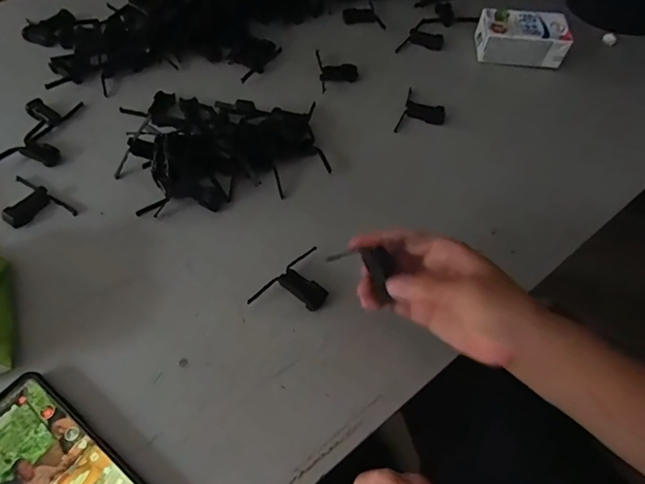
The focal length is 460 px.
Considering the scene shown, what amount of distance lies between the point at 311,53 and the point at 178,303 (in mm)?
406

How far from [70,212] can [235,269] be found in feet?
0.604

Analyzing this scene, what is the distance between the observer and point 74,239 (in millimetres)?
434

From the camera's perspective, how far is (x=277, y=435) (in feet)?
1.158

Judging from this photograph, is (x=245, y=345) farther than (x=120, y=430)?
Yes

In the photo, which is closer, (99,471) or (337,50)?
(99,471)

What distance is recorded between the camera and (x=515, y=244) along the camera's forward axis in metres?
0.482

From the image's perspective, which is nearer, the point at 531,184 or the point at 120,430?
the point at 120,430

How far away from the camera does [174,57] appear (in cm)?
61.2

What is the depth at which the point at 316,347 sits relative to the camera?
0.393 m

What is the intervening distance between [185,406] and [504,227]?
35.9 centimetres

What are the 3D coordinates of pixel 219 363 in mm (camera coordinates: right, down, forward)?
(-87, 102, 381)

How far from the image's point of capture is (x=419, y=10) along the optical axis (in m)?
0.720

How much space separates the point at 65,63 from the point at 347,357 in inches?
20.63

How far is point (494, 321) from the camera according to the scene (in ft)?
1.049

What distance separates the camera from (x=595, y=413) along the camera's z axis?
347 mm

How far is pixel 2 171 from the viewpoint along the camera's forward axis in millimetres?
470

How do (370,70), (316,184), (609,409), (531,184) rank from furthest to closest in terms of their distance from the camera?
(370,70), (531,184), (316,184), (609,409)

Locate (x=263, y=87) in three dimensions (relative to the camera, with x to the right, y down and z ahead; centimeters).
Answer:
(-7.6, -19.7, 58.1)

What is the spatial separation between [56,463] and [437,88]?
1.859 feet

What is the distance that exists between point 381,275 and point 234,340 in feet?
0.473

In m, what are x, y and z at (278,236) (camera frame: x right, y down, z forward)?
(-0.045, -0.005, 0.464)

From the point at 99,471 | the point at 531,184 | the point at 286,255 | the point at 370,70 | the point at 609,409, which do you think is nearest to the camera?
the point at 99,471
